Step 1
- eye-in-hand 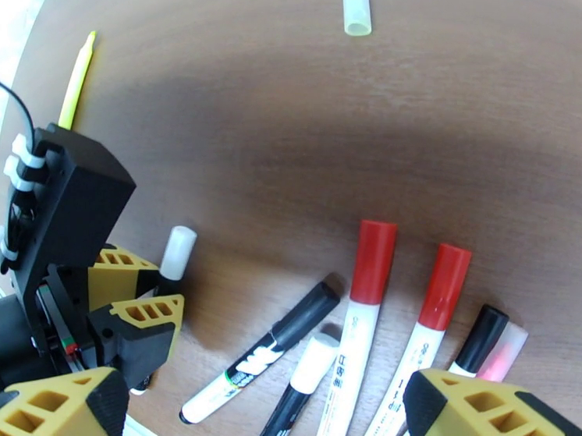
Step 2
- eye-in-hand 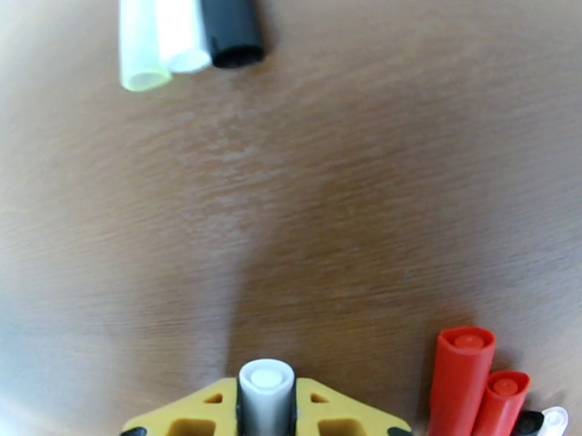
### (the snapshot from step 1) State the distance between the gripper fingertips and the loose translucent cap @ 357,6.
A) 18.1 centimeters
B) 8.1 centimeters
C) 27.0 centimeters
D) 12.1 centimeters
A

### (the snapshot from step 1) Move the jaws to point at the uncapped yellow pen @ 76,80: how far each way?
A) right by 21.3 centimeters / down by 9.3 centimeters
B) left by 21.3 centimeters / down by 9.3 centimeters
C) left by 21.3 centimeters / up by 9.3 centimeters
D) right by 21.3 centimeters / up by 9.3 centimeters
C

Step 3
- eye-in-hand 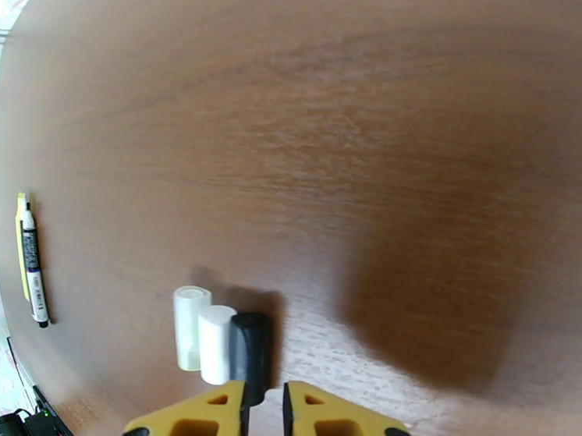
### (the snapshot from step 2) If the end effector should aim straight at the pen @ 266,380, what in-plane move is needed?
Left by 0.5 centimeters / up by 1.2 centimeters

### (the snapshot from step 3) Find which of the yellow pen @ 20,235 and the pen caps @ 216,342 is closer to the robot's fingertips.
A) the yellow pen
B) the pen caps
B

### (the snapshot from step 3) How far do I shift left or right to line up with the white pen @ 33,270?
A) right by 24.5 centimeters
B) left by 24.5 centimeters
B

